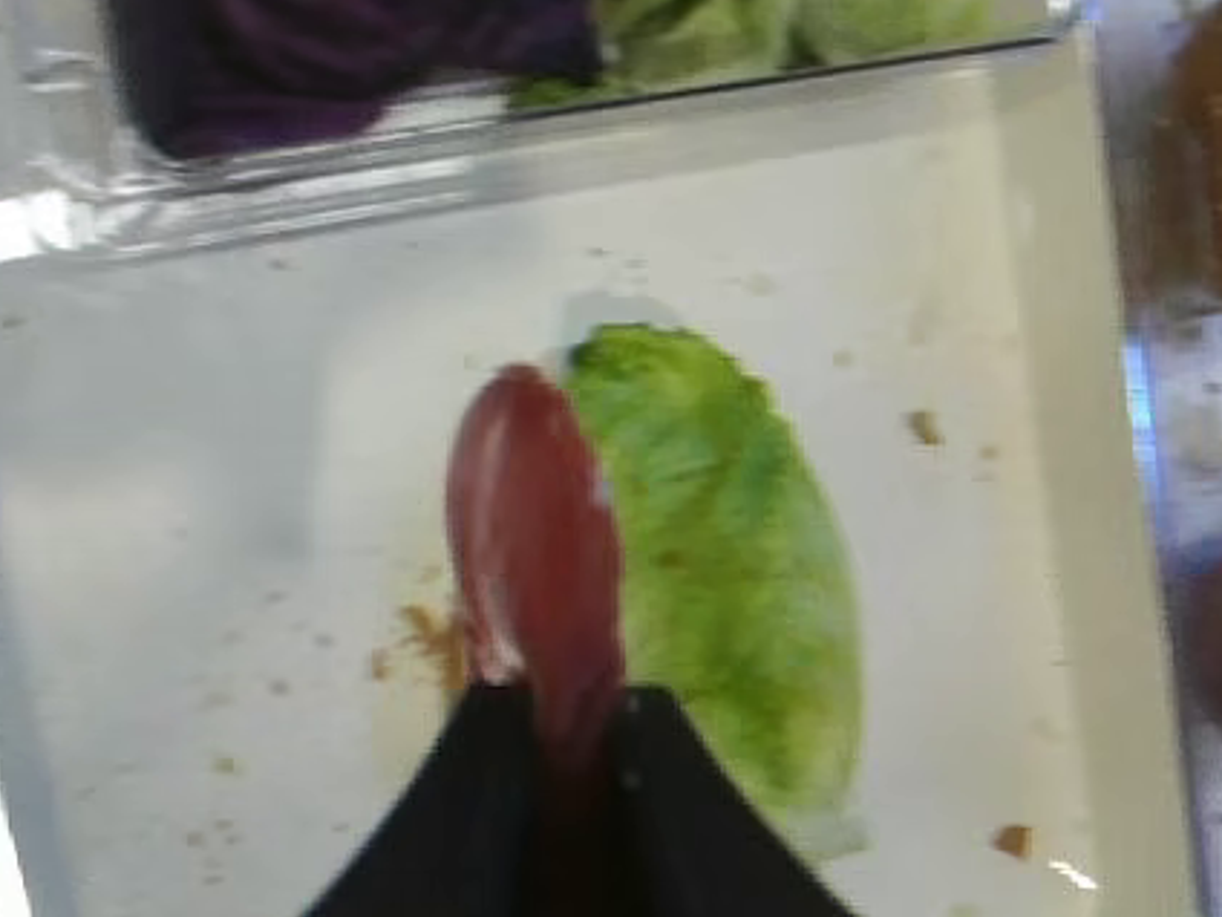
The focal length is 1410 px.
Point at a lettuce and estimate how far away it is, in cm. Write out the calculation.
Location: (739, 601)
Endpoints: (677, 332), (782, 817)
Apparent size = √((782 - 677)² + (817 - 332)²) = 496 px
True size ≈ 10.1 cm
Depth = focal length · true size / apparent size = 1410 · 10.1 / 496 = 28.7 cm
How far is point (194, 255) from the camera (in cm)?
26.7
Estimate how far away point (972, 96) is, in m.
0.33
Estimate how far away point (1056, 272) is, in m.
0.33
